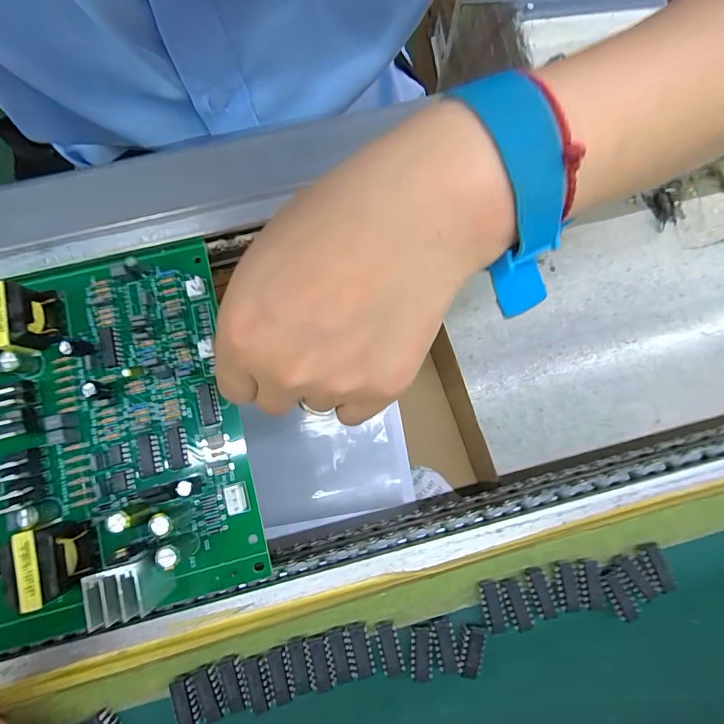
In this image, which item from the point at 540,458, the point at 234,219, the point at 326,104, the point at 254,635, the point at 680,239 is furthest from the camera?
the point at 680,239

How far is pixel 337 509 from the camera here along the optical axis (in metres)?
0.282

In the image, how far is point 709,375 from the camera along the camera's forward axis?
1.018 ft

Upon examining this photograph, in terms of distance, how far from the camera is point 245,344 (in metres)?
0.137

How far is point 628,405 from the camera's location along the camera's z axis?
0.999 ft

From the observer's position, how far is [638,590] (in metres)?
0.167

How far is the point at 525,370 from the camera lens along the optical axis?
0.307 m

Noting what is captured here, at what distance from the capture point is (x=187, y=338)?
0.199m

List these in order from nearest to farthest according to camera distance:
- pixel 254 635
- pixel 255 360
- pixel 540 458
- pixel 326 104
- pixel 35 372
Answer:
1. pixel 255 360
2. pixel 254 635
3. pixel 35 372
4. pixel 326 104
5. pixel 540 458

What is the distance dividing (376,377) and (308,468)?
17.0cm

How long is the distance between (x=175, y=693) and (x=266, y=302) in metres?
0.152

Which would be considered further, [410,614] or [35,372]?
[35,372]

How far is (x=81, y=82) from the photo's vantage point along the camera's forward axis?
201 mm

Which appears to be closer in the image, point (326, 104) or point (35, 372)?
point (35, 372)

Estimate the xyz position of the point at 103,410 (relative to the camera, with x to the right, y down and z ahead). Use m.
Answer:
(-0.121, 0.022, 0.192)

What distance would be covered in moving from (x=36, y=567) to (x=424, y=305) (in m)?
0.182

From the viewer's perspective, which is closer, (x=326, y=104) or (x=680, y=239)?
(x=326, y=104)

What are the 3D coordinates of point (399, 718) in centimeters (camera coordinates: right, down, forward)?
(1.5, 14.2, 16.4)

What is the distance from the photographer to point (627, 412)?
0.999 feet

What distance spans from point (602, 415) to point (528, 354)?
0.228ft

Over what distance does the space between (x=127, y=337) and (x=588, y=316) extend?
0.311 metres

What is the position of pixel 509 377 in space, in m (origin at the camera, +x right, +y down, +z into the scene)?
(0.110, 0.012, 0.306)

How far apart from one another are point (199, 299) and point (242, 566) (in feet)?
0.415
